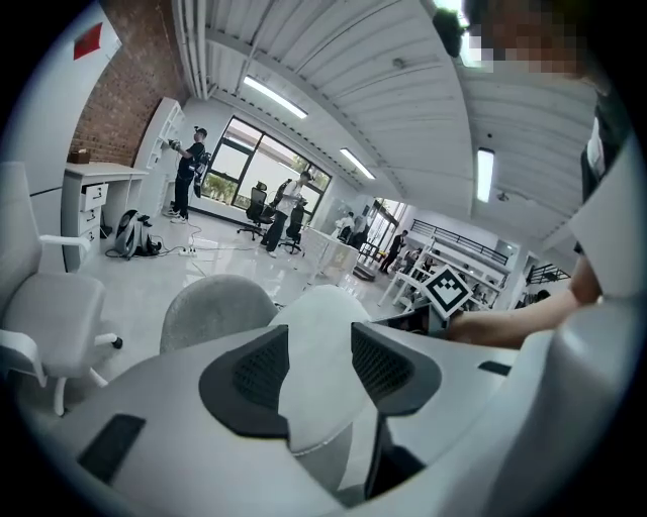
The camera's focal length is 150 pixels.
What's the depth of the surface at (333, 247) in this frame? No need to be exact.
around 2.07 metres
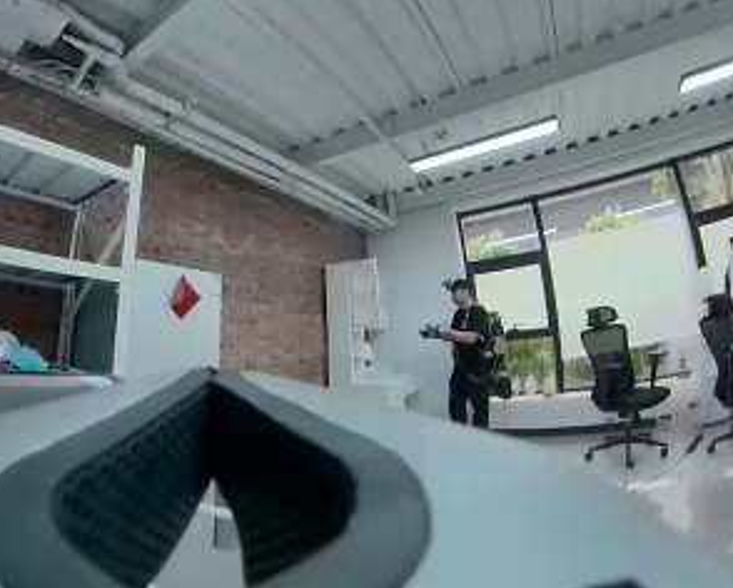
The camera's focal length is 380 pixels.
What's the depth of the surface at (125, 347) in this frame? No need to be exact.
around 1.13 metres
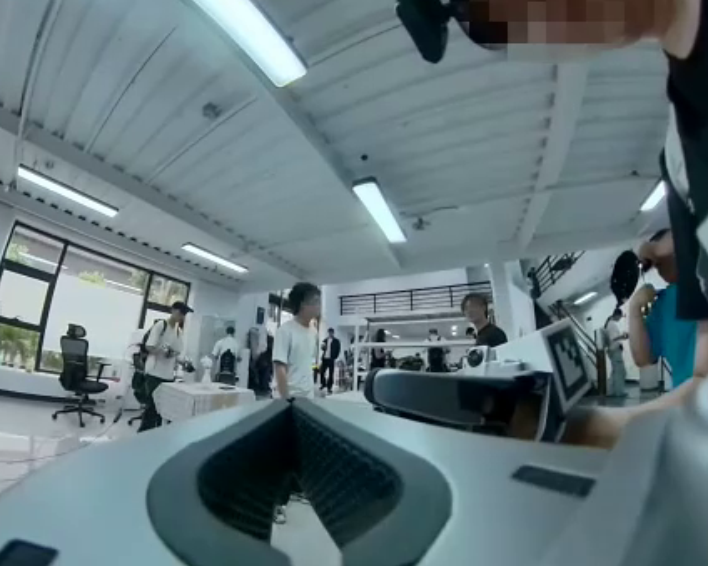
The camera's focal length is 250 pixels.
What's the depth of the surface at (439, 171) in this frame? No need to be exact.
around 2.22 metres
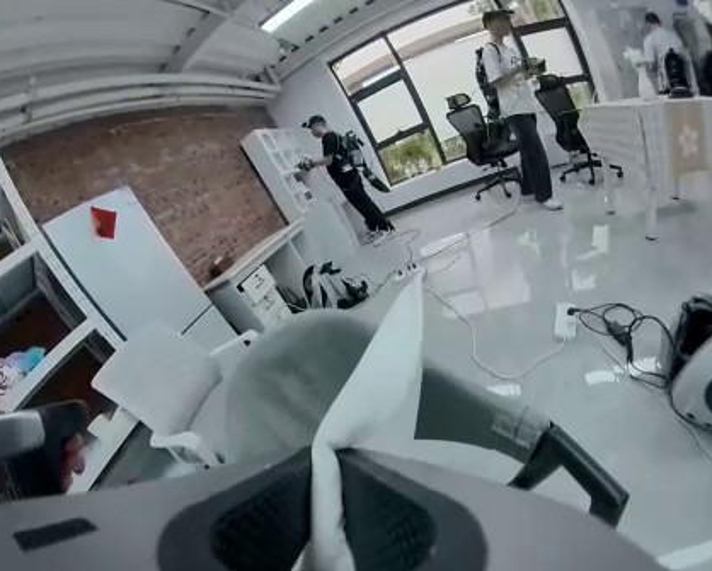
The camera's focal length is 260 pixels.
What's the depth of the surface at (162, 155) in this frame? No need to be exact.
around 1.80 metres
